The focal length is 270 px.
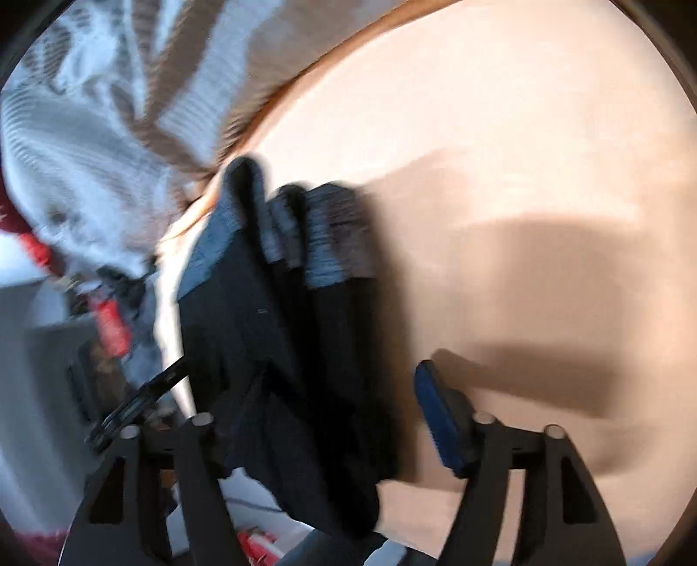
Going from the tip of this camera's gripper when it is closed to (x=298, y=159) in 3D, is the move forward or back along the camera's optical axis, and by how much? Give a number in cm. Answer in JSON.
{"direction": "forward", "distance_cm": 8.8}

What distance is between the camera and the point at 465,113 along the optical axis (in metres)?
0.107

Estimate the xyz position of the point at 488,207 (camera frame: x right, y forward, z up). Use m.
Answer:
(0.065, 0.104, 0.040)

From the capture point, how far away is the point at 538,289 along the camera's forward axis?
0.096 meters

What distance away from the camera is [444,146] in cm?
11.9

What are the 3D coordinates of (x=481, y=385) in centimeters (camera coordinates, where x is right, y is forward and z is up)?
(6.9, 11.7, -4.5)

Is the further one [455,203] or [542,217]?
[455,203]

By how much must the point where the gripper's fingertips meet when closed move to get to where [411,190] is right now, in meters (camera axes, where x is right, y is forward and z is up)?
(0.035, 0.006, 0.094)

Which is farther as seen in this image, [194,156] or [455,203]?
[194,156]

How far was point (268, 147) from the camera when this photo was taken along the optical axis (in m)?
0.249

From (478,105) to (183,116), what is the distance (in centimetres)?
29.6

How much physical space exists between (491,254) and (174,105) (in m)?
0.331

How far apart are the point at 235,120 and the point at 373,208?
0.213m

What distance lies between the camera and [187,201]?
0.387 metres

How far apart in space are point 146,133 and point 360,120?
279 millimetres

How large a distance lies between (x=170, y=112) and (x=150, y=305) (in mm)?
772

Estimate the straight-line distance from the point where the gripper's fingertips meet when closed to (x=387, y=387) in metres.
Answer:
0.042

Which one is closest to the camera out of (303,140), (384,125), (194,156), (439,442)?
(439,442)

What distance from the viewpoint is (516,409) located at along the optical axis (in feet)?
0.339

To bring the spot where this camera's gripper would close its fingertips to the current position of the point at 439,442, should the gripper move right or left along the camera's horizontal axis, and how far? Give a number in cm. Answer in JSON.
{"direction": "right", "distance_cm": 3.1}

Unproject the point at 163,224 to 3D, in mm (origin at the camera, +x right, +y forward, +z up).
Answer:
(-372, 448, 147)

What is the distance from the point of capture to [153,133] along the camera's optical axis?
22.7 cm

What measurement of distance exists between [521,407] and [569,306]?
2.09 inches

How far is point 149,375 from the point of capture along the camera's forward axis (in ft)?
2.628

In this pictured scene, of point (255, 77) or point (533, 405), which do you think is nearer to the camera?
point (533, 405)

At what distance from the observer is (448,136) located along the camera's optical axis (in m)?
0.116

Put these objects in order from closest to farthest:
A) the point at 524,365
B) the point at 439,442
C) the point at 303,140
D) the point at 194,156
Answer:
1. the point at 439,442
2. the point at 524,365
3. the point at 303,140
4. the point at 194,156
